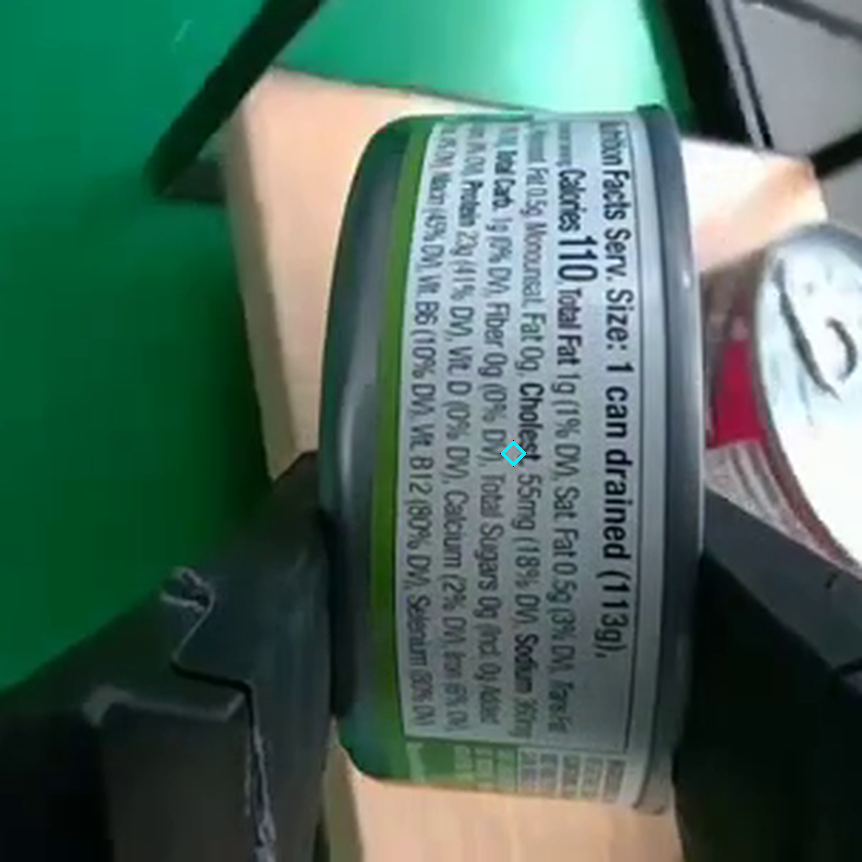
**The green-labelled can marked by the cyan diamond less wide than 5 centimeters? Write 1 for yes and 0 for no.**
1

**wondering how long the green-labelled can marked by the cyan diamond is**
7.0 centimeters

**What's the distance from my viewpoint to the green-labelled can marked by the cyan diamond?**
8.2 centimeters

